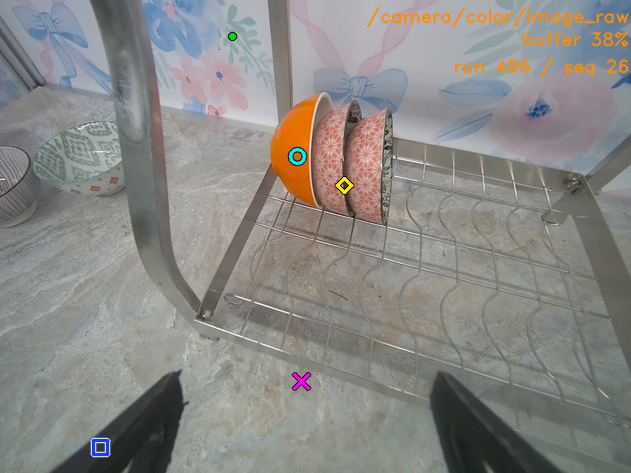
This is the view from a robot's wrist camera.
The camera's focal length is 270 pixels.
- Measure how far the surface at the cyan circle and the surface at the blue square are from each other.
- Approx. 0.233 metres.
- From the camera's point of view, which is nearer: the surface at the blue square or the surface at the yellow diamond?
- The surface at the blue square.
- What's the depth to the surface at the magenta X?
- Approx. 0.254 metres.
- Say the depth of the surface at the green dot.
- Approx. 0.407 metres.
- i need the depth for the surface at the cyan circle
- Approx. 0.259 metres.
